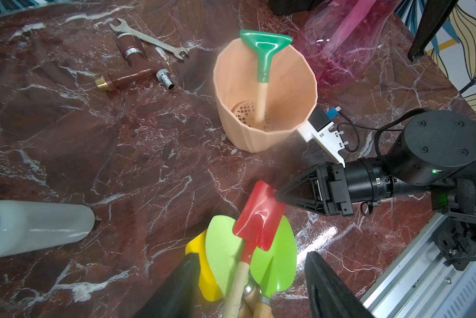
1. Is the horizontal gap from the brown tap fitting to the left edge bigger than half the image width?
No.
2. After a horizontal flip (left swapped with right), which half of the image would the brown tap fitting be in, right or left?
Right.
